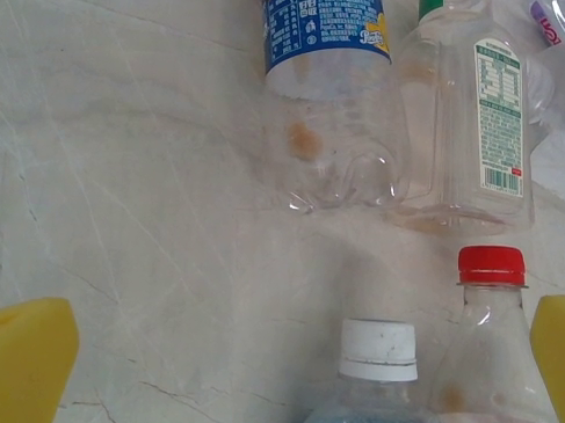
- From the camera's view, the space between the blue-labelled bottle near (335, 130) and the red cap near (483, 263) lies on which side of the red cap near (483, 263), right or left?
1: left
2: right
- 1: left
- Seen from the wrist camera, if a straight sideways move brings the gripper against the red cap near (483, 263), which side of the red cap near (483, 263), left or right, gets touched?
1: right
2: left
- 2: left
